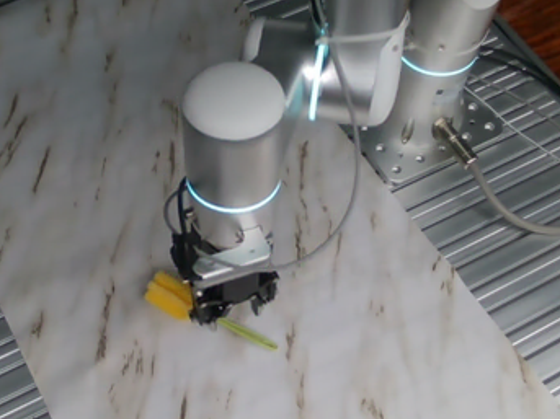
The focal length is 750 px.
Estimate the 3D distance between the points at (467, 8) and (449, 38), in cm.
5.5
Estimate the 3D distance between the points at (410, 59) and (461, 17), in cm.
11.3
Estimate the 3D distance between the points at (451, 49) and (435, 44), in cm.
2.4
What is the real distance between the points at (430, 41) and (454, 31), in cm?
3.8
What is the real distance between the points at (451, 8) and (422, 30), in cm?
6.0
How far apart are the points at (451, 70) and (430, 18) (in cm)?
10.1
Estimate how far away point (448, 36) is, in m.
1.015
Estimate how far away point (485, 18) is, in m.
1.000
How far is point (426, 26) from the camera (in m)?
1.018
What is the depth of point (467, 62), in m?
1.075
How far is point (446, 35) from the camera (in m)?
1.014
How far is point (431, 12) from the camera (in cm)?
99.6
